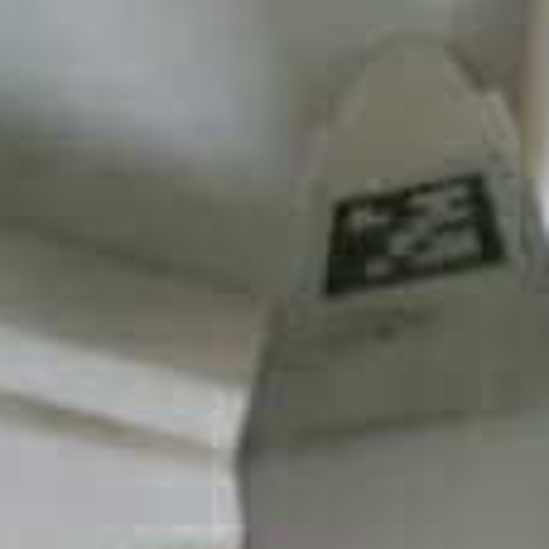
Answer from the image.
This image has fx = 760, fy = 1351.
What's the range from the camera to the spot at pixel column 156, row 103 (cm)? 14.9cm.
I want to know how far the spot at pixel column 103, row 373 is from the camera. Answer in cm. 13.2cm.
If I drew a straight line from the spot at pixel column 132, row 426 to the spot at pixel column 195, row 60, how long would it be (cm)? 4.0cm.
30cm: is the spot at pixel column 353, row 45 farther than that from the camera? No.
